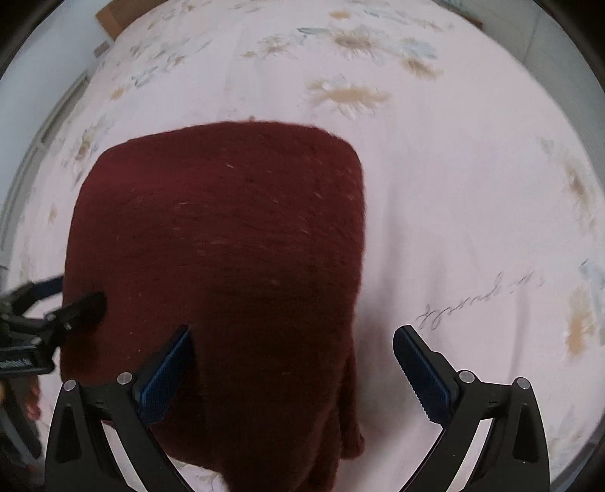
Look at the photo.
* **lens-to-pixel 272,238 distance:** 10.1cm
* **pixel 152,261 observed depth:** 11.2cm
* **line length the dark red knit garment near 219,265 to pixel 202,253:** 1.2cm
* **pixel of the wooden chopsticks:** not found
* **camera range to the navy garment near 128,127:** not found
